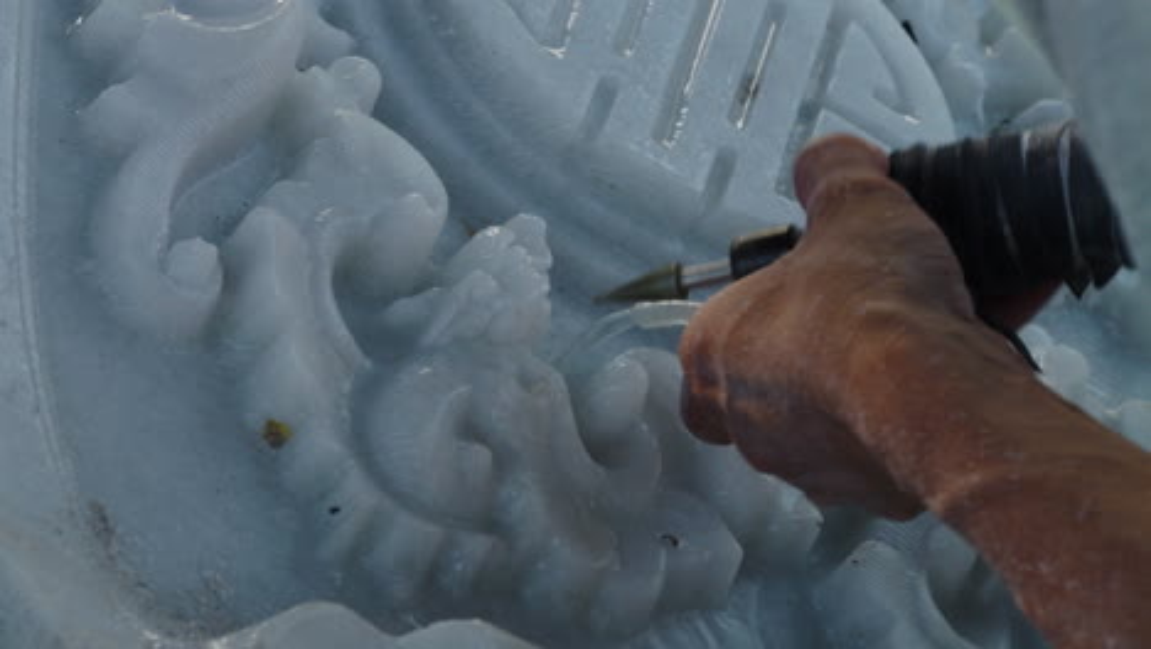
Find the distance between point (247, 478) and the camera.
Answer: About 66.6cm
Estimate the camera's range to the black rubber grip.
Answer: About 65.4cm
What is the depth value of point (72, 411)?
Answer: About 64.6cm
